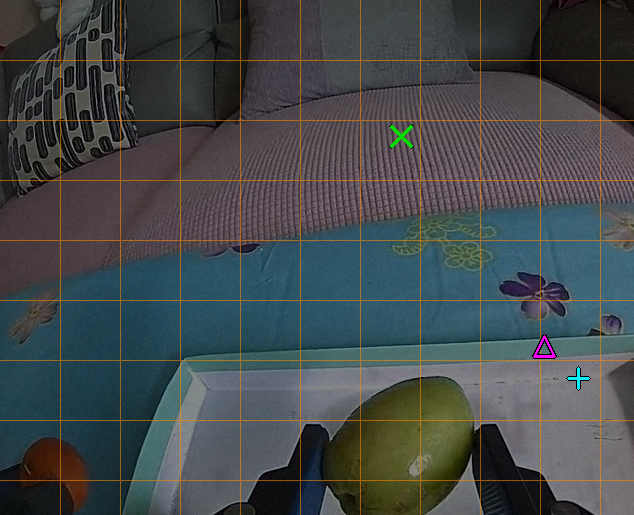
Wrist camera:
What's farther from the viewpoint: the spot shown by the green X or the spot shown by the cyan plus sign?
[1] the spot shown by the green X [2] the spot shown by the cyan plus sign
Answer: 1
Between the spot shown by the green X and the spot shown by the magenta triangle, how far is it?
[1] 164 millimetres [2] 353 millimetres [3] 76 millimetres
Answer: 2
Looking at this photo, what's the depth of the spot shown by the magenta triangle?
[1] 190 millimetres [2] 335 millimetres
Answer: 1
